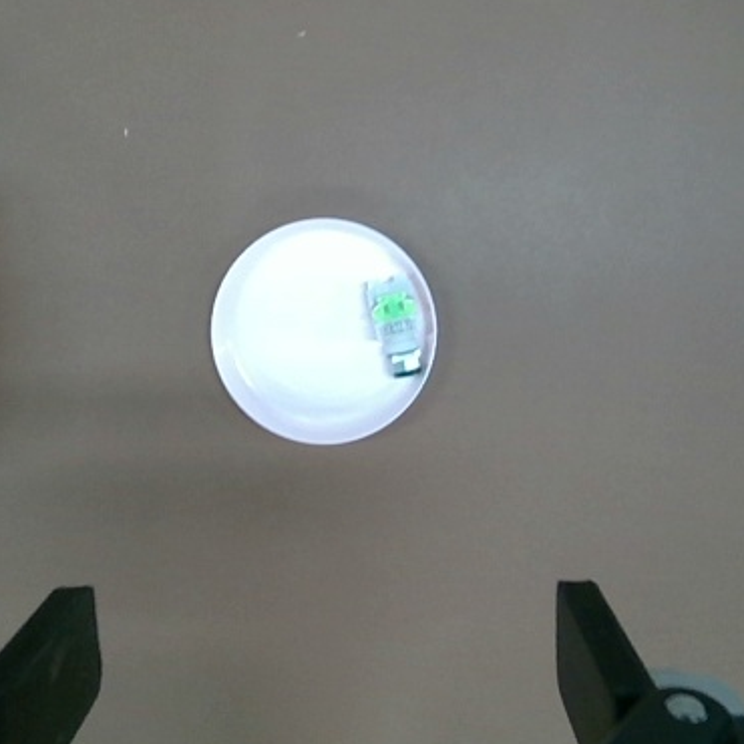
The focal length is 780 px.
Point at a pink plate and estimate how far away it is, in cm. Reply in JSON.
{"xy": [304, 356], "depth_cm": 64.9}
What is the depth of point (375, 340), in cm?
64.7
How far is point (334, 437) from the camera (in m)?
0.65
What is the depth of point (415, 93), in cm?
64.6
